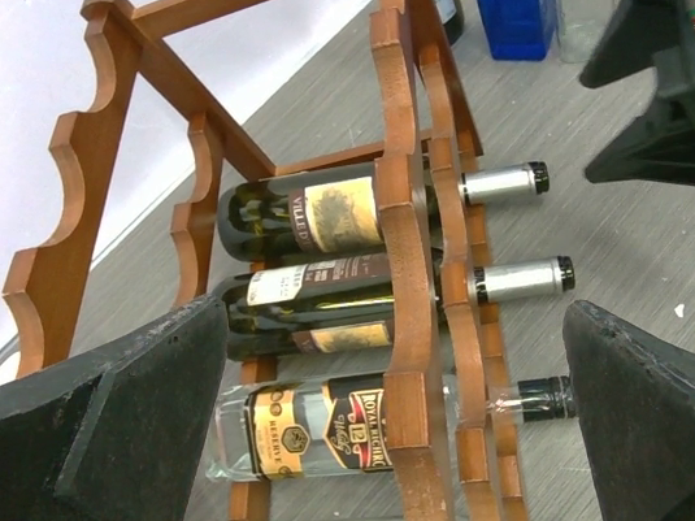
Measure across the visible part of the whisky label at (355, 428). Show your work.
Real span ≈ 6.3 cm
Edge pixels: (350, 377), (360, 470)
Span in pixels = √((360 − 350)² + (470 − 377)²) = 94 px
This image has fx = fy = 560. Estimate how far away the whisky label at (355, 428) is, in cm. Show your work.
Distance = focal length × real span ÷ span in pixels = 560 × 6.3 ÷ 94 = 37.5 cm
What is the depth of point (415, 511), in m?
0.189
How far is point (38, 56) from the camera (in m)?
0.524
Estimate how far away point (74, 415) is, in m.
0.080
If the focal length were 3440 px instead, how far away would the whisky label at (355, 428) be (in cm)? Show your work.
Distance = focal length × real span ÷ span in pixels = 3440 × 6.3 ÷ 94 = 230.6 cm
